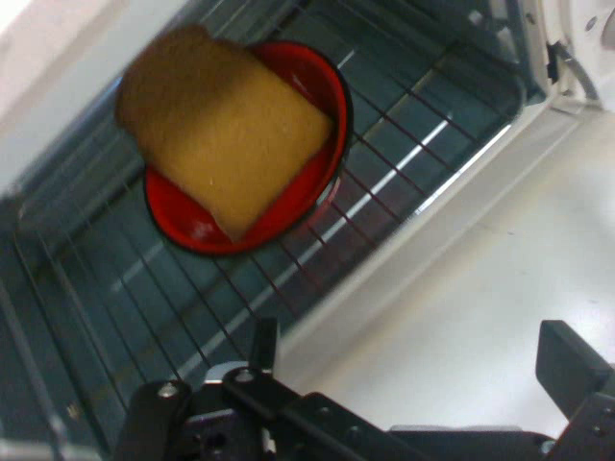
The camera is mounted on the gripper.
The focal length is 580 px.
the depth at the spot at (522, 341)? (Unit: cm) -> Approximately 37.0 cm
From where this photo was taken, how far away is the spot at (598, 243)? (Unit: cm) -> Approximately 37.0 cm
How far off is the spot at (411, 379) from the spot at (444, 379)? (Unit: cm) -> Approximately 2.2 cm
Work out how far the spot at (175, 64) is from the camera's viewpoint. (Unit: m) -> Approximately 0.386 m
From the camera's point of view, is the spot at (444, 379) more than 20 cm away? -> Yes
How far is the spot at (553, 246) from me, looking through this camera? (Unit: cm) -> Approximately 38.1 cm
